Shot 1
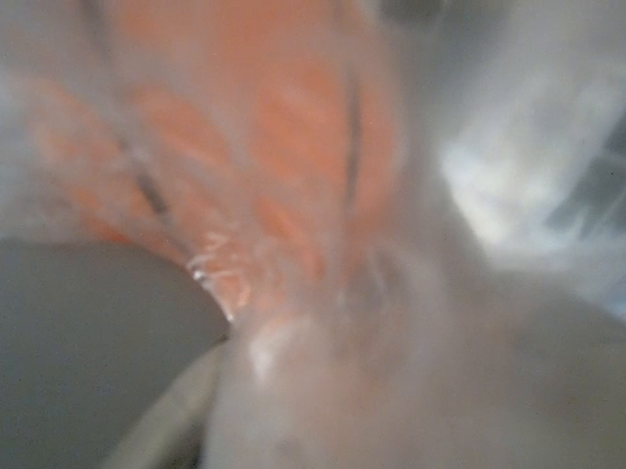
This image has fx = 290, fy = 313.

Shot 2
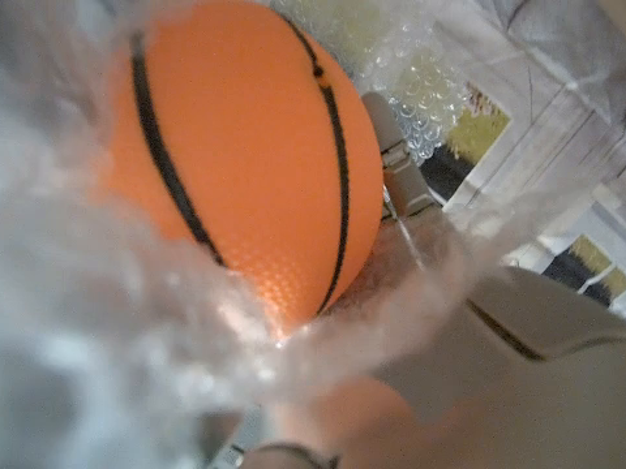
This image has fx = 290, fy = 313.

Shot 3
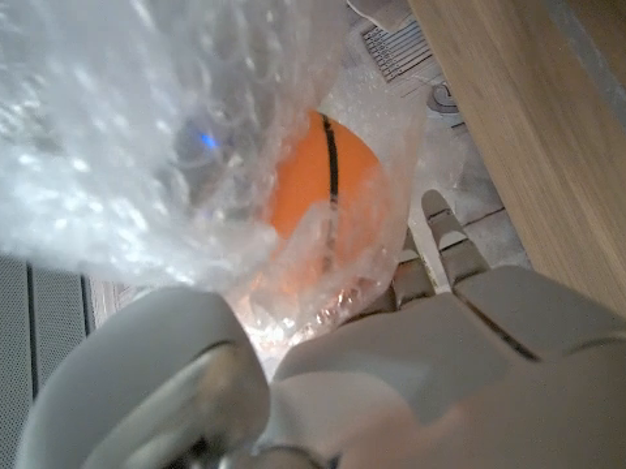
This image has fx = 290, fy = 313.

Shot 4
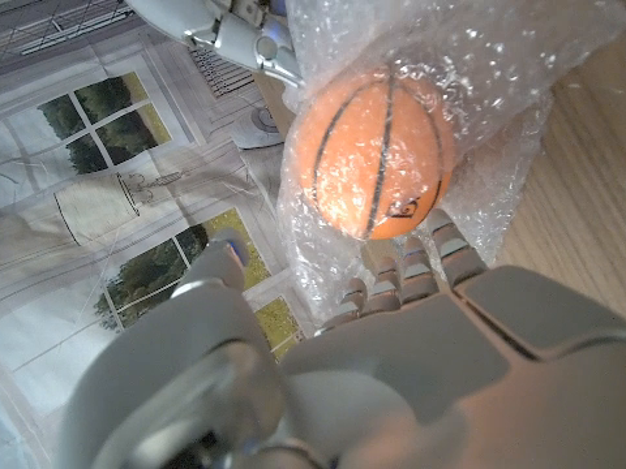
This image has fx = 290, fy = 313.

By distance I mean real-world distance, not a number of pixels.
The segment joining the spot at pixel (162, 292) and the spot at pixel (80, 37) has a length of 21.0 inches.
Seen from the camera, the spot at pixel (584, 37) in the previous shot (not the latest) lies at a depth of 8.8 inches.
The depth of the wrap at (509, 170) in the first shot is 15.8 inches.
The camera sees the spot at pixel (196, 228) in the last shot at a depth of 22.7 inches.
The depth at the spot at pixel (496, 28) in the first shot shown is 13.0 inches.
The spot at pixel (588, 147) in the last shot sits 5.6 inches from the camera.
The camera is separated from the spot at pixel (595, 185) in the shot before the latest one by 10.3 inches.
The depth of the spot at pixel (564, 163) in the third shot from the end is 14.5 inches.
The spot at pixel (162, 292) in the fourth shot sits 20.8 inches from the camera.
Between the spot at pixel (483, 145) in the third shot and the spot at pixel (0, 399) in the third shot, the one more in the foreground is the spot at pixel (483, 145) in the third shot.
